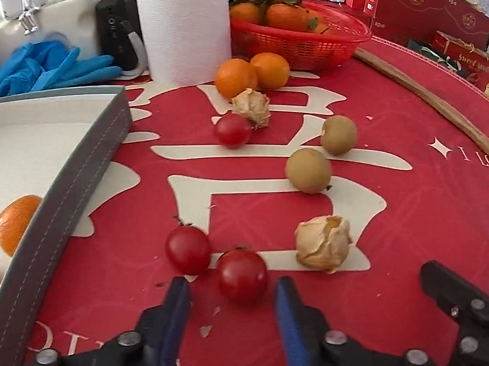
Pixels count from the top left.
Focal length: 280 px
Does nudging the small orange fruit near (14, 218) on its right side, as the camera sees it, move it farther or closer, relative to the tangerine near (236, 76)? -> farther
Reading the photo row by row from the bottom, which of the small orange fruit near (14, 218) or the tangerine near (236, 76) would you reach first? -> the small orange fruit
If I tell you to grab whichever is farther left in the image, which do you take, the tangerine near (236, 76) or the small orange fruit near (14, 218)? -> the small orange fruit
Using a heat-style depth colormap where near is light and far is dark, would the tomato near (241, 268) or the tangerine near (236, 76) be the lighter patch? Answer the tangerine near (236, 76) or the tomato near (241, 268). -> the tomato
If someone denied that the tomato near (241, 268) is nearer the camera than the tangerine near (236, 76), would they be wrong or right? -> wrong
